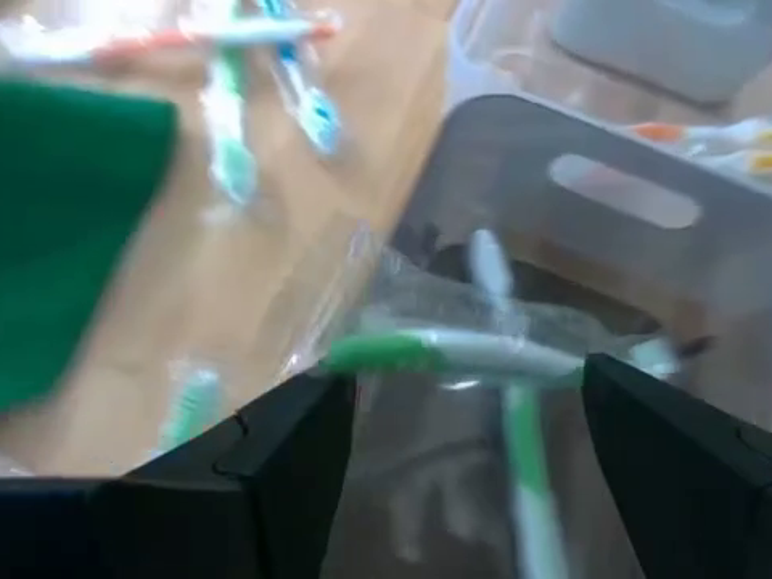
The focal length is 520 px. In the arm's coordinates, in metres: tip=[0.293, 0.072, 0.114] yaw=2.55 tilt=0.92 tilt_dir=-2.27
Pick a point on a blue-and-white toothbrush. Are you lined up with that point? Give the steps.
Blue-and-white toothbrush: pixel (312, 106)
Where the gripper would land if lowered straight down: (417, 487)
Error right in the picture: about -0.055 m
Error up in the picture: about 0.168 m
Picture right, in the arm's axes = (cos(yaw), sin(yaw)) = (cos(2.55), sin(2.55)) = (-0.830, 0.558)
Picture up, in the arm's axes = (-sin(yaw), cos(yaw)) = (-0.558, -0.830)
Move = error right * picture right + error up * picture up = -0.055 * (-0.830, 0.558) + 0.168 * (-0.558, -0.830) = (-0.048, -0.170) m
Target = tip + move = (0.293, 0.072) + (-0.048, -0.170) = (0.245, -0.098) m
Length of the move = sqrt((-0.048)^2 + (-0.170)^2) = 0.177 m
Lined up (within 0.02 m)? 0.177 >= 0.02, so no
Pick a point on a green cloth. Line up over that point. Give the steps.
Green cloth: pixel (41, 160)
Where the gripper would land if lowered straight down: (417, 487)
Error right in the picture: about -0.151 m
Error up in the picture: about 0.106 m
Picture right, in the arm's axes = (cos(yaw), sin(yaw)) = (cos(2.55), sin(2.55)) = (-0.830, 0.558)
Picture up, in the arm's axes = (-sin(yaw), cos(yaw)) = (-0.558, -0.830)
Move = error right * picture right + error up * picture up = -0.151 * (-0.830, 0.558) + 0.106 * (-0.558, -0.830) = (0.066, -0.172) m
Target = tip + move = (0.293, 0.072) + (0.066, -0.172) = (0.359, -0.100) m
Length of the move = sqrt(0.066^2 + (-0.172)^2) = 0.184 m
Already lined up (within 0.02 m)? 0.184 >= 0.02, so no
